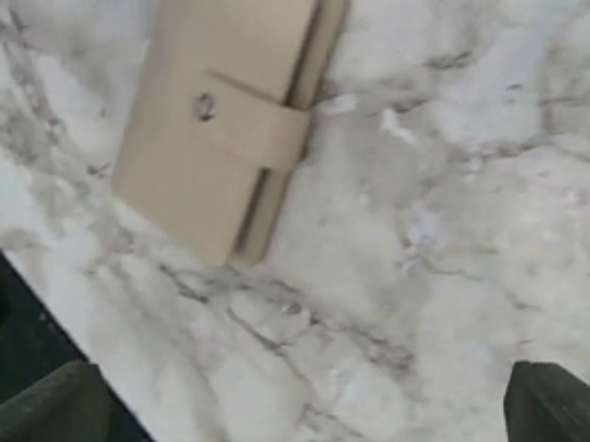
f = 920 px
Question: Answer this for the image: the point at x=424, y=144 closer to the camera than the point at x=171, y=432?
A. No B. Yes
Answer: B

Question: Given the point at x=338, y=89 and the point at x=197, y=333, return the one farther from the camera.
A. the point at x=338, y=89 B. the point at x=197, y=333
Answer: B

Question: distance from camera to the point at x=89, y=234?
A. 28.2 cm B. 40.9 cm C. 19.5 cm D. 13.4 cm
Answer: B

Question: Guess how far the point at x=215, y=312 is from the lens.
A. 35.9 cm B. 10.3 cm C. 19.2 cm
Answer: A

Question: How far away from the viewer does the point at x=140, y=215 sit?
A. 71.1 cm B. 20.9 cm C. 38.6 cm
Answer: C

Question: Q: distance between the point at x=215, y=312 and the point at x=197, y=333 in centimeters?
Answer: 1.5 cm

